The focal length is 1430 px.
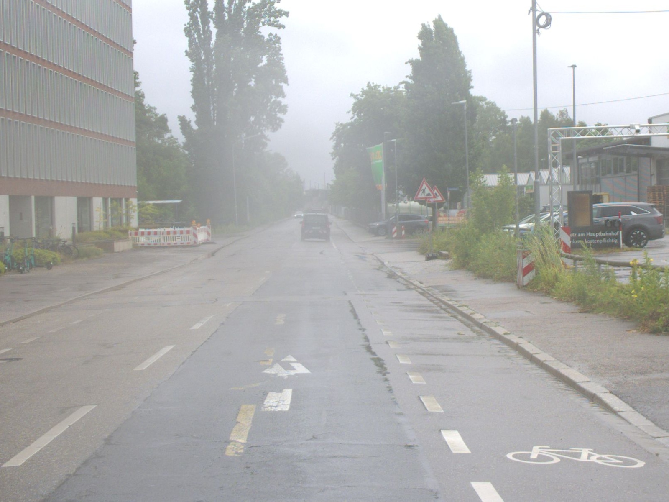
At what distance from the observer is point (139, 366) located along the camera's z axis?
48.1 feet

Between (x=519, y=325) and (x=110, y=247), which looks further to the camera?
(x=110, y=247)

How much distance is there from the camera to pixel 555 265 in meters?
30.1

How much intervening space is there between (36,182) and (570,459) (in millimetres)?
69309

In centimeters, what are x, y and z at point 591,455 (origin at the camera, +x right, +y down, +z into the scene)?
(169, 133, 942)

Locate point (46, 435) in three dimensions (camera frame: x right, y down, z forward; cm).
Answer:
(-198, 126, 984)

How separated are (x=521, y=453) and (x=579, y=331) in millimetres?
9593

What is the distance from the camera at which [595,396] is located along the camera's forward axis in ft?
41.7

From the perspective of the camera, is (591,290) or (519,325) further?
(591,290)

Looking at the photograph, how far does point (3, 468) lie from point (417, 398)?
4.35m

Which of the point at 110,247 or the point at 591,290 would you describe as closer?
the point at 591,290

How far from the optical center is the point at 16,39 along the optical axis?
72.6m

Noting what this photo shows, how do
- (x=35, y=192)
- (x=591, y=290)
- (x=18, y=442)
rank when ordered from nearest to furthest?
(x=18, y=442)
(x=591, y=290)
(x=35, y=192)

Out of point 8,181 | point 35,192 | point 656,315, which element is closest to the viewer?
point 656,315

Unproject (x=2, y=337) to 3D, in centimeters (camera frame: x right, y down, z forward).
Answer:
(-472, 122, 2035)

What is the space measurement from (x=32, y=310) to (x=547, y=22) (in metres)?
12.3

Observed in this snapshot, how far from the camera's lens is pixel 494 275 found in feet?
119

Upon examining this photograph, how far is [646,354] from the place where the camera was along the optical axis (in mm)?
15273

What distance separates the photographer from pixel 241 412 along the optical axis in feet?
35.9

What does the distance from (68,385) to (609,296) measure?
11309 millimetres

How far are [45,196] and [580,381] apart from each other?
67.0m

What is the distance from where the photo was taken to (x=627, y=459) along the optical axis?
30.9 ft

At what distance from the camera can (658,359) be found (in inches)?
577
